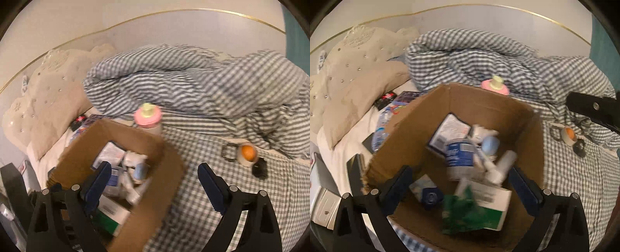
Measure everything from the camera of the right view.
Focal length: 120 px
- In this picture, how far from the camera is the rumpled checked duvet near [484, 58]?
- 370 millimeters.
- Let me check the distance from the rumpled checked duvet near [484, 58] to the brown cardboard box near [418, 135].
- 355 millimeters.
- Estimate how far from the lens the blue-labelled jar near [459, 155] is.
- 238 millimeters.
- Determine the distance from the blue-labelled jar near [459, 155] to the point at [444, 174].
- 69 millimeters.
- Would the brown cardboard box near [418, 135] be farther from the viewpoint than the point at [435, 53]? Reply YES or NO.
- NO.
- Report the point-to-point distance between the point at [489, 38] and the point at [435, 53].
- 213 millimeters.
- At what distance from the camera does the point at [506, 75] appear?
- 361 millimeters.
